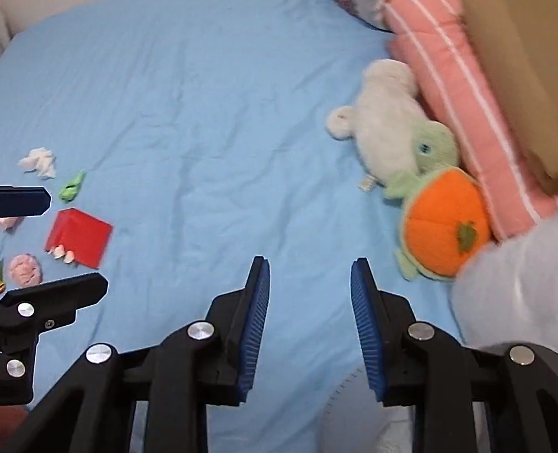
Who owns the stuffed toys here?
I can't tell from the photo who owns them.
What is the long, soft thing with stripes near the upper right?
A striped pillow or cushion
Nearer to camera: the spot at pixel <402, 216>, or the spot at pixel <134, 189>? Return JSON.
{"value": "spot at pixel <402, 216>"}
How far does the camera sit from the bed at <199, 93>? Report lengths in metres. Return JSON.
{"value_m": 0.694}
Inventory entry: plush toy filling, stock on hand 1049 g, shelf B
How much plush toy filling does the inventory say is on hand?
1049 g
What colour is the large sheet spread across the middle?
Light blue
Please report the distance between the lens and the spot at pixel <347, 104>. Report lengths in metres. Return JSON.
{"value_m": 0.668}
